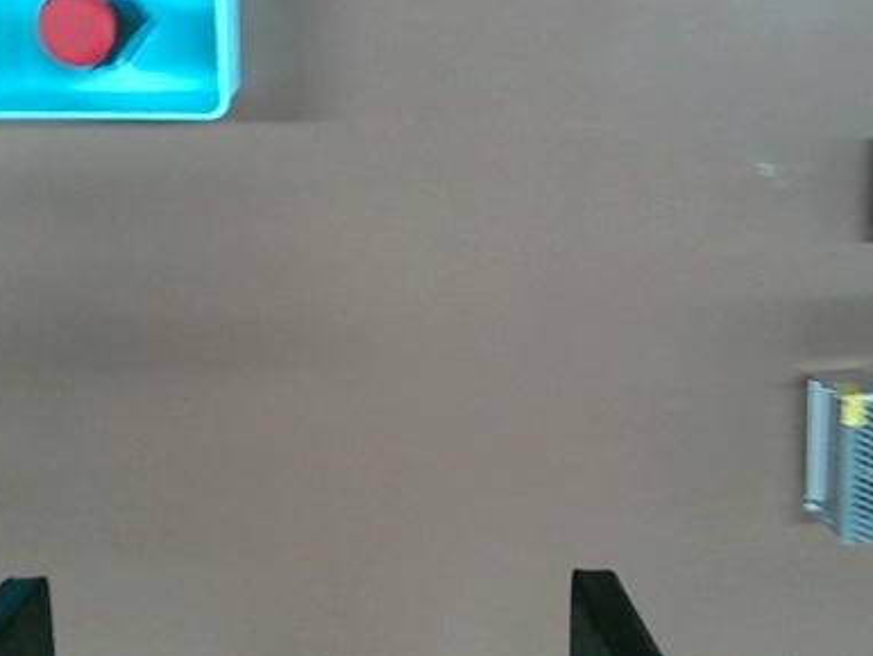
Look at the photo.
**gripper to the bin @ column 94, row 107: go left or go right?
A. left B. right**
A

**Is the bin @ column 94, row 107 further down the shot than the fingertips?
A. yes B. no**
B

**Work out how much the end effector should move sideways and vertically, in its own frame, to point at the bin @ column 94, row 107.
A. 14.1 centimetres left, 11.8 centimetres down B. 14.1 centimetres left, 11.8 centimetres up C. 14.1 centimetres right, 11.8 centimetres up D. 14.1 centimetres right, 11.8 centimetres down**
B

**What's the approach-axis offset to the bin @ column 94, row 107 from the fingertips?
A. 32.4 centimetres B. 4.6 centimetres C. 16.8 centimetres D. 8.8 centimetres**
A

